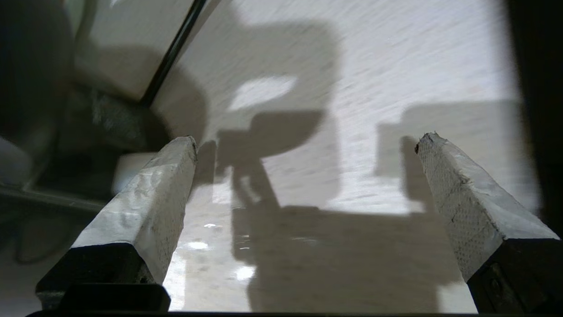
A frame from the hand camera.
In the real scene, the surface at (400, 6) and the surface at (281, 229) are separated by 14.8 centimeters, point to point.
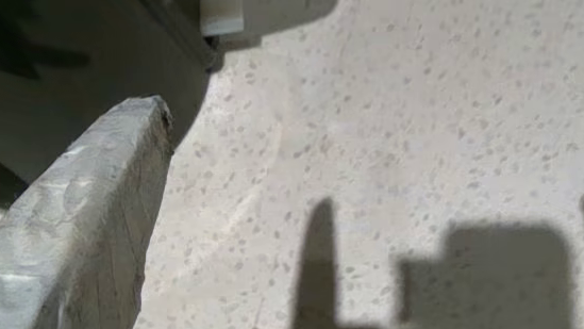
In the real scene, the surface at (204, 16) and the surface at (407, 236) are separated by 13.3 centimeters, point to point.
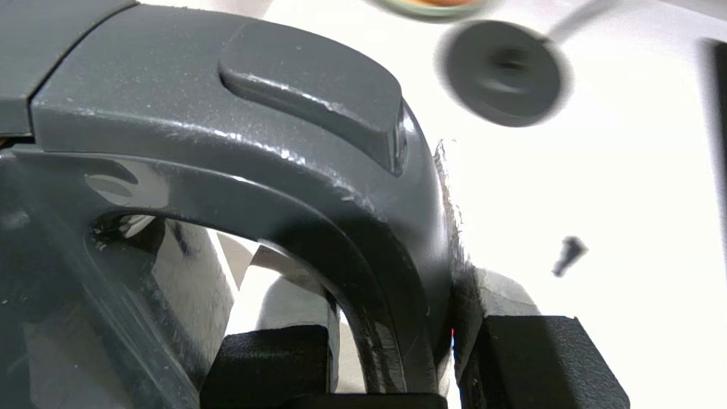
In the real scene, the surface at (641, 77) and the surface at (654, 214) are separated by 18.8 centimeters, point to point.
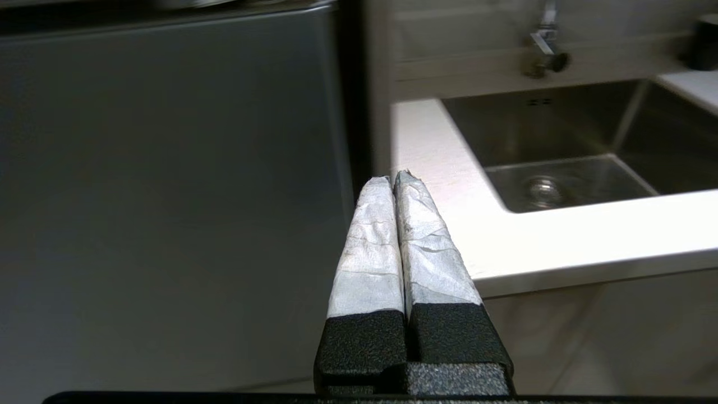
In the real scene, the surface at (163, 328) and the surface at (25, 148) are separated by 15.8 centimeters, point to point.
